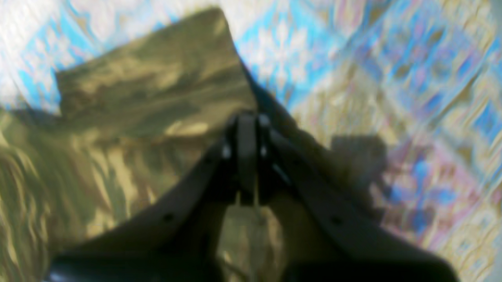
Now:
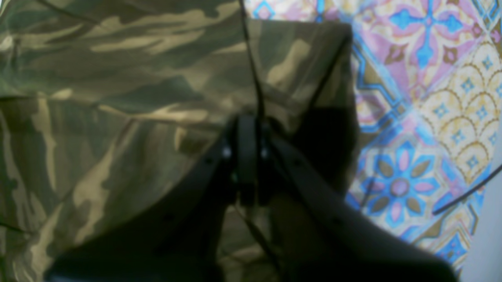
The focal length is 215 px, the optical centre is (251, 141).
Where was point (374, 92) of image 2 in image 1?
hidden
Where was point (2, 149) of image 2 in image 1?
out of view
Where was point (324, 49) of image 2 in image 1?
hidden
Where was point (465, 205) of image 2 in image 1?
out of view
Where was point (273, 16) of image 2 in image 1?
hidden
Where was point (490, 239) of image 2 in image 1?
out of view
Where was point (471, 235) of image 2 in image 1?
out of view
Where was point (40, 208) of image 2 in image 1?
out of view
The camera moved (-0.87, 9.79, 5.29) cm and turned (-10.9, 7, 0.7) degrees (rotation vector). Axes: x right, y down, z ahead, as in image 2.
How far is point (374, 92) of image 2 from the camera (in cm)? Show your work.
In image 1: hidden, so can't triangulate
Depth ≈ 17.1 cm
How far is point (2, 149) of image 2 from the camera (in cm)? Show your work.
In image 1: out of view, so can't triangulate
Depth ≈ 15.5 cm
